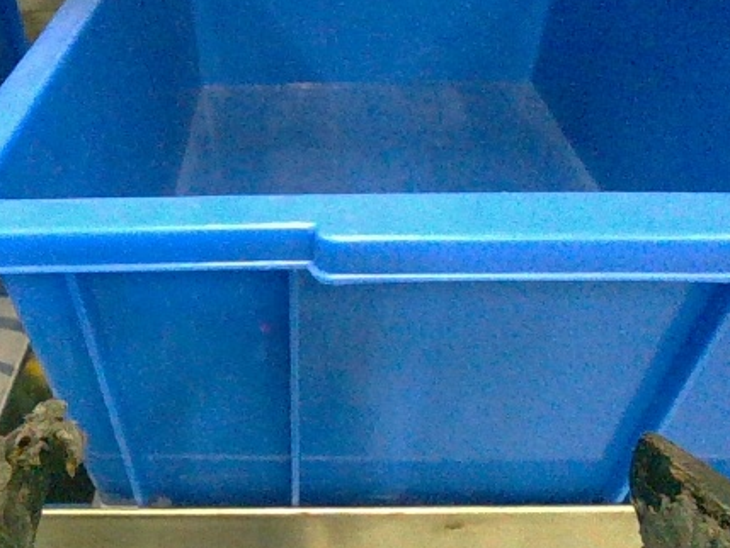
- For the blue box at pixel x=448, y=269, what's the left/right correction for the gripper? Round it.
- I'd say 3 centimetres to the right.
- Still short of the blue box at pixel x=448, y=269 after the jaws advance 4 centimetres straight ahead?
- Yes.
